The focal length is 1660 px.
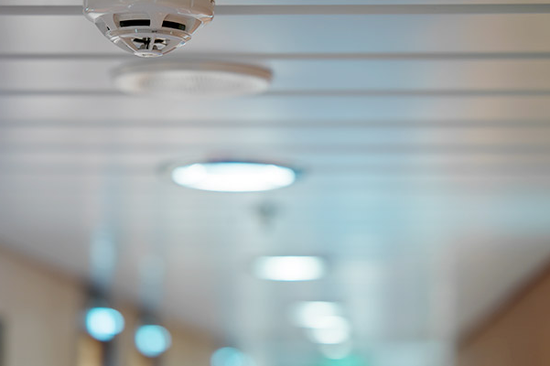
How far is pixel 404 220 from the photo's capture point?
7.55m

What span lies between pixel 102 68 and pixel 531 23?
43.3 inches

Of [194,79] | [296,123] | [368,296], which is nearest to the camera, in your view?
[194,79]

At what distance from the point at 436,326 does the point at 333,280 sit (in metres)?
7.10

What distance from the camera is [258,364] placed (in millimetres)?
36104

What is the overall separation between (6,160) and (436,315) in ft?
36.7

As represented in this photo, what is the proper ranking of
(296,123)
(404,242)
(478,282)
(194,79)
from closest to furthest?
(194,79)
(296,123)
(404,242)
(478,282)

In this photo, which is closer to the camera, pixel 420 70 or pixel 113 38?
pixel 113 38

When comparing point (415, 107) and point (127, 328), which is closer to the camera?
point (415, 107)

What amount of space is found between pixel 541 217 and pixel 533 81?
3165 mm

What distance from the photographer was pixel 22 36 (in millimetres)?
3596

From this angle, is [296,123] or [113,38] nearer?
[113,38]

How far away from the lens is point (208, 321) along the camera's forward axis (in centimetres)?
1838

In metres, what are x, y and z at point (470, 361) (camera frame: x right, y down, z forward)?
(2.10, 1.92, 17.81)

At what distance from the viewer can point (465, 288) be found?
12209mm

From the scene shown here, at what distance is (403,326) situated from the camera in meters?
19.9

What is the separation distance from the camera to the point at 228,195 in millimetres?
6526

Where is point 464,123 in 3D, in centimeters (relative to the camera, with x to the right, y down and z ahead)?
(55, -17, 483)

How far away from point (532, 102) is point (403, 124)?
1.70ft

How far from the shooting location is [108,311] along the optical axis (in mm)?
13793

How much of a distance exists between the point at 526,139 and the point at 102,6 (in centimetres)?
262

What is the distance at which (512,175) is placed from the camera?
587 centimetres

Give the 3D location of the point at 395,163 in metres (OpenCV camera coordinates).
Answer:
(0.41, -0.07, 5.65)
